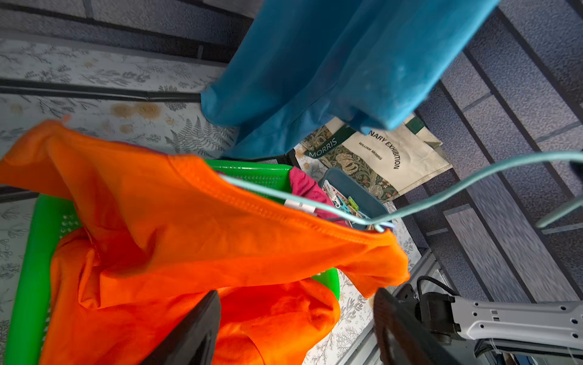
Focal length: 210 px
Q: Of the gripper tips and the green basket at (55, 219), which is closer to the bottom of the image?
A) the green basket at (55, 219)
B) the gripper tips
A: B
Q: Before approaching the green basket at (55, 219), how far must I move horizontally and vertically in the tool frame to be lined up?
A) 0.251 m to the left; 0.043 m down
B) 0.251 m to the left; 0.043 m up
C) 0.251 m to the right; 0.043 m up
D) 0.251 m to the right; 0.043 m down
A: A
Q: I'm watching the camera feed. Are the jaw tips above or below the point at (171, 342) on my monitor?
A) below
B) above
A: B
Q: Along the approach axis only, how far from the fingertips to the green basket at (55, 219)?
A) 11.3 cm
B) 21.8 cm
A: A
